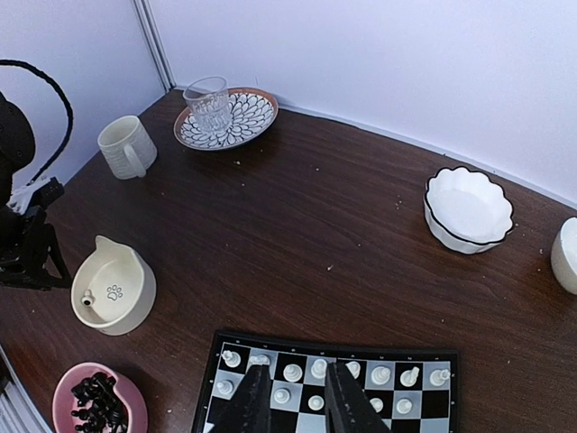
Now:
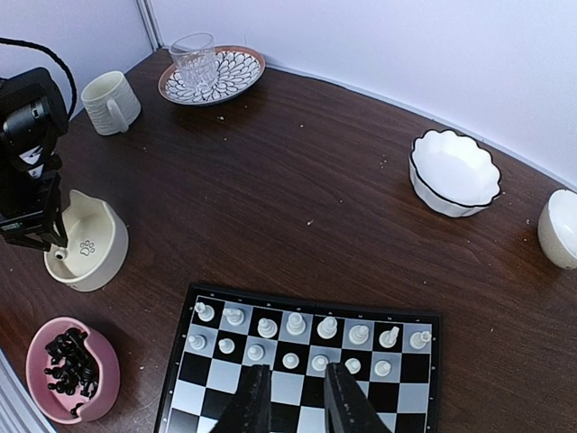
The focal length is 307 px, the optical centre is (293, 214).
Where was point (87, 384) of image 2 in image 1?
[115, 427]
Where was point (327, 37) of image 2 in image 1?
[338, 77]
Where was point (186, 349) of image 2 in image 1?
[213, 394]
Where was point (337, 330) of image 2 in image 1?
[360, 372]
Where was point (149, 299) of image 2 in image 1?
[175, 345]
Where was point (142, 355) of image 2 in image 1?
[170, 399]
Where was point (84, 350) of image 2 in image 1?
[111, 394]
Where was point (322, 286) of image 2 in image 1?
[343, 329]
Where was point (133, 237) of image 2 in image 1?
[158, 284]
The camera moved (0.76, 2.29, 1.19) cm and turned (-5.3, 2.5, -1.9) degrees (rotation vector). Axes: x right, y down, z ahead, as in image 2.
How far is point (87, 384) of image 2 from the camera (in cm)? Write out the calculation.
Match in image 1: (115, 427)
Lens distortion: too large to triangulate
Depth by eye ≈ 25.1 cm
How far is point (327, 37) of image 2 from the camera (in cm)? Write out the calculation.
Match in image 1: (338, 77)
Lens distortion: too large to triangulate
Depth by eye ≈ 49.5 cm
